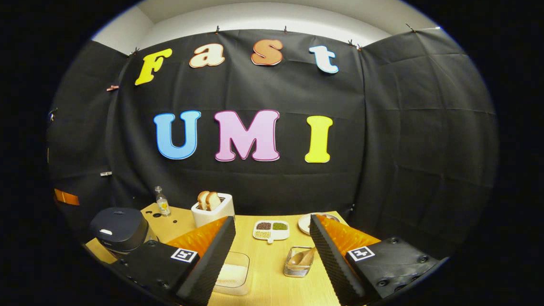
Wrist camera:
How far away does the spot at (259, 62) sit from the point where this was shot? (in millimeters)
811 mm.
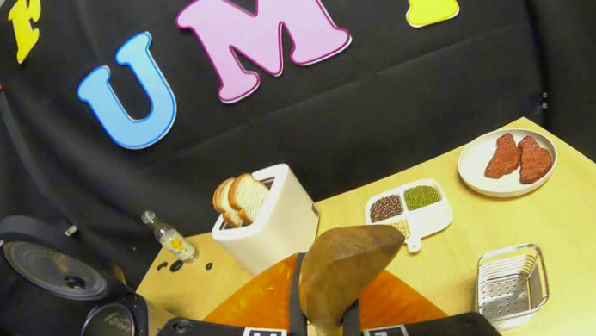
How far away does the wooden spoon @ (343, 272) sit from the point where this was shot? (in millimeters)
88 mm.
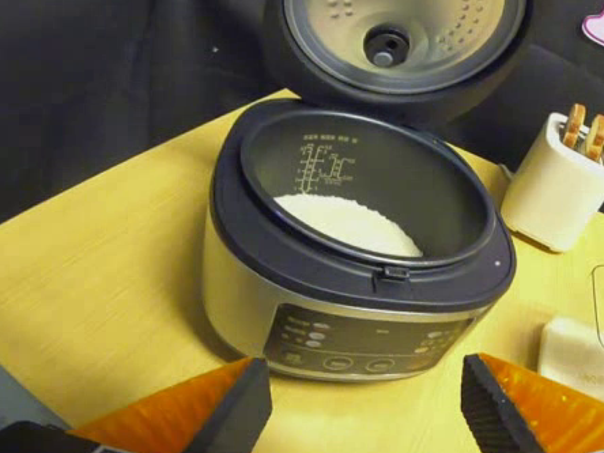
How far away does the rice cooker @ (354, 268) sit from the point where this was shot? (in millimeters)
245 mm.
